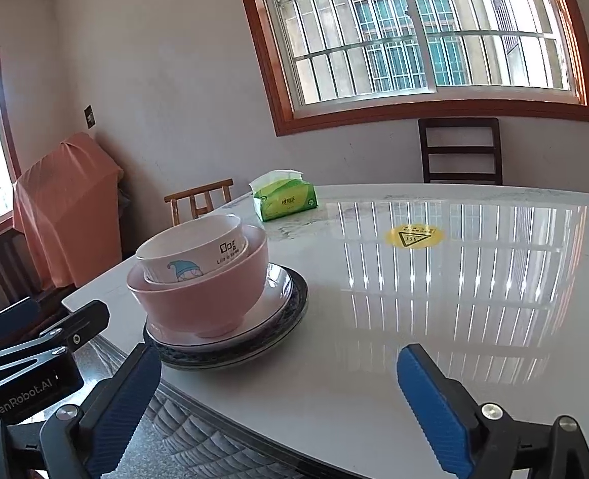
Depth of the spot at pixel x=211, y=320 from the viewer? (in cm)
About 26.5 cm
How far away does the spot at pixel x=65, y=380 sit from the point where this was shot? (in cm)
About 10.5 cm
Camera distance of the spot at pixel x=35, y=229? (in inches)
About 69.2 in
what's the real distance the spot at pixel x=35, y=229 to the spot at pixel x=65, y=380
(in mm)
About 2480 mm
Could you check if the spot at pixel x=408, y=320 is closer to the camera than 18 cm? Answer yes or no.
No
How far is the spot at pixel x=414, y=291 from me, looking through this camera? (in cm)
About 34.5 cm
